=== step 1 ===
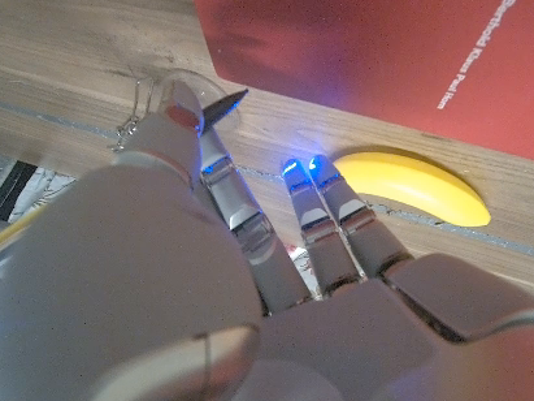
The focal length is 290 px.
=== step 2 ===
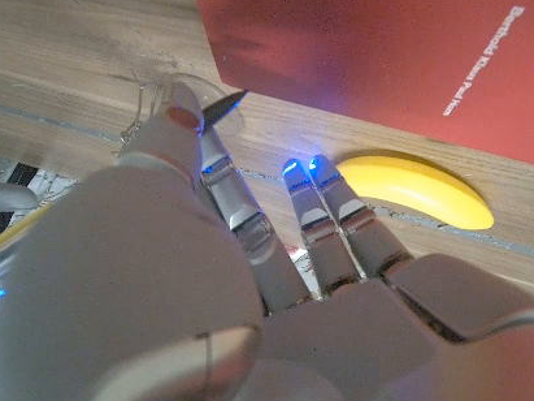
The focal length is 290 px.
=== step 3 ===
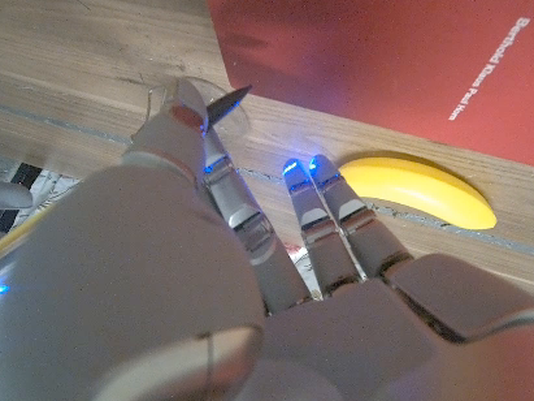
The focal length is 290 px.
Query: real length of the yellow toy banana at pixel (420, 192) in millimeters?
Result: About 140 mm.
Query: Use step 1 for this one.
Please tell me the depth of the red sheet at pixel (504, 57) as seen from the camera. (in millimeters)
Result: 125 mm or so.
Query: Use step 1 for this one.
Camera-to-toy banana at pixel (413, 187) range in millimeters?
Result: Somewhere near 248 mm.
